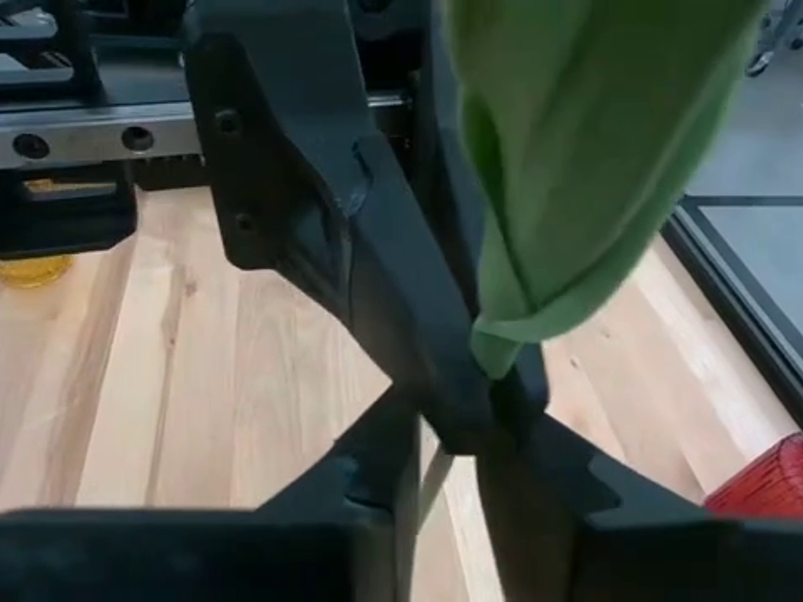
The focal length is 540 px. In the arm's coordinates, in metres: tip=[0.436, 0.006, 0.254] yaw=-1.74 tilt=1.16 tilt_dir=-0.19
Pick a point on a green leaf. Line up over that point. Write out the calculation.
Green leaf: pixel (599, 77)
Where the gripper would land: (451, 395)
Offset right in the image ≈ 0.007 m
Offset up in the image ≈ -0.009 m, after correcting for the viewing angle (in raw pixels, the point is above the landing spot)
Image right, in the arm's axes = (cos(yaw), sin(yaw)) = (cos(-1.74), sin(-1.74)) = (-0.168, -0.986)
Image up, in the arm's axes = (-sin(yaw), cos(yaw)) = (0.986, -0.168)
Move = offset right * image right + offset up * image up = 0.007 * (-0.168, -0.986) + (-0.009) * (0.986, -0.168) = (-0.010, -0.005) m
New position = tip + move = (0.436, 0.006) + (-0.010, -0.005) = (0.426, 0.001) m
Length of the move = sqrt((-0.010)^2 + (-0.005)^2) = 0.011 m
Lined up before moving (within 0.02 m)? 0.011 < 0.02, so yes
